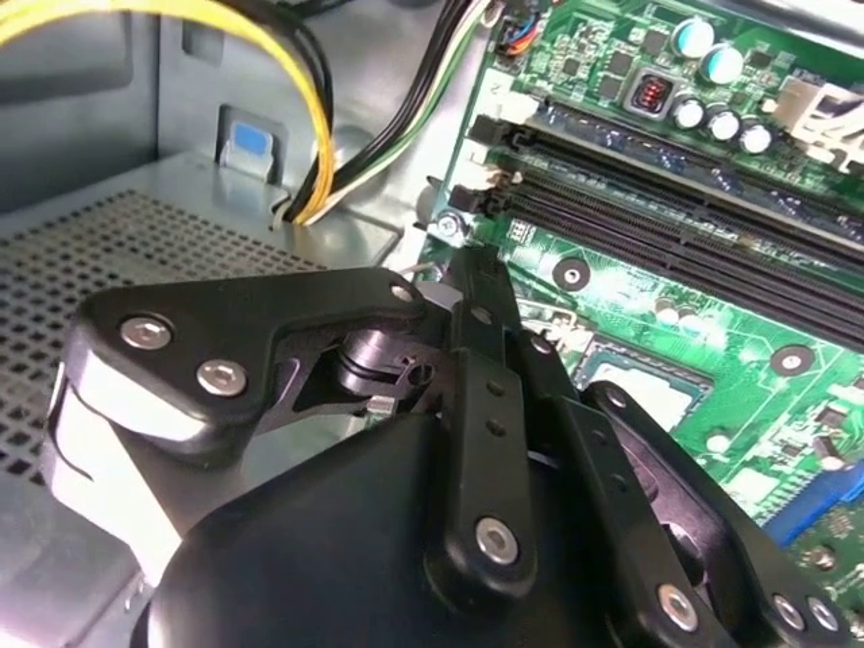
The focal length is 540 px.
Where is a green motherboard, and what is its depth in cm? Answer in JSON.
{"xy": [753, 390], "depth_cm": 17.9}
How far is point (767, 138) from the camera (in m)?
0.132
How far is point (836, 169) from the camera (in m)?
0.141
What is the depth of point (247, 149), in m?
0.190
